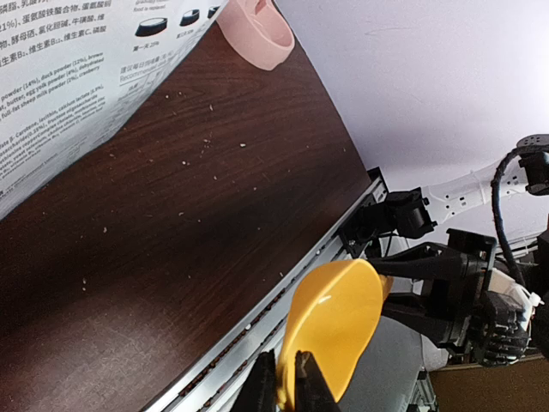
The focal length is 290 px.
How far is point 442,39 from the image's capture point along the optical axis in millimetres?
514

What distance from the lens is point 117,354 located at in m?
0.204

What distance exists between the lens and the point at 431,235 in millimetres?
716

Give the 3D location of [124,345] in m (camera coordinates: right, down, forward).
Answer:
(-0.140, 0.116, 0.213)

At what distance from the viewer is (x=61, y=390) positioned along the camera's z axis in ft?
0.516

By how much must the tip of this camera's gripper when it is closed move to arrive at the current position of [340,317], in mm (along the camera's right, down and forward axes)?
(32, 5, 62)

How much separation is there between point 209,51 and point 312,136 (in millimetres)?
250

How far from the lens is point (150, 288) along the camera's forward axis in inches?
9.77

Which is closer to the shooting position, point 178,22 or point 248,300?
point 178,22

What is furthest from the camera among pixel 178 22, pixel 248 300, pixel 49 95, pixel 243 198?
pixel 243 198

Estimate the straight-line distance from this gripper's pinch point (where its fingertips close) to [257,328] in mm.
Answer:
251

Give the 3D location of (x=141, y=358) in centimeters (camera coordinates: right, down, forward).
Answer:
(-12.8, 13.0, 21.9)

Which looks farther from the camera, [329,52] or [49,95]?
[329,52]

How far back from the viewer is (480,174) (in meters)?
0.411

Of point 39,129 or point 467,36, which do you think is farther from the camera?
point 467,36

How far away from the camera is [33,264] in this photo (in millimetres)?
173

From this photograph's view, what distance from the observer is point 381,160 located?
0.723 metres

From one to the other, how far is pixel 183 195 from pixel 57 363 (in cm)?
21.3

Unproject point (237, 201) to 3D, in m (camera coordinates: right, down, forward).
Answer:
(-0.056, -0.017, 0.360)

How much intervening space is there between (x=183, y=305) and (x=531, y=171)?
1.758 feet

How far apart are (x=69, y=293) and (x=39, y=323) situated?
3.8 cm

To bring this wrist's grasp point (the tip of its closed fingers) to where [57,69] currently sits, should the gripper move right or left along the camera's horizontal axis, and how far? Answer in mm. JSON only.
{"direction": "left", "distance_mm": 79}

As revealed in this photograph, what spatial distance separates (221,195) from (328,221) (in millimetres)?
224

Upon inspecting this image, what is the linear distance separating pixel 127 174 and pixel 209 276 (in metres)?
0.138

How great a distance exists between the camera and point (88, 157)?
0.231 metres

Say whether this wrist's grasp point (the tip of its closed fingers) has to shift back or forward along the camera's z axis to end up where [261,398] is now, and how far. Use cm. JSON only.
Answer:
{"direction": "back", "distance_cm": 2.9}

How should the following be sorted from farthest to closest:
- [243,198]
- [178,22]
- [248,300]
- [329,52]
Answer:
[329,52] > [243,198] > [248,300] > [178,22]
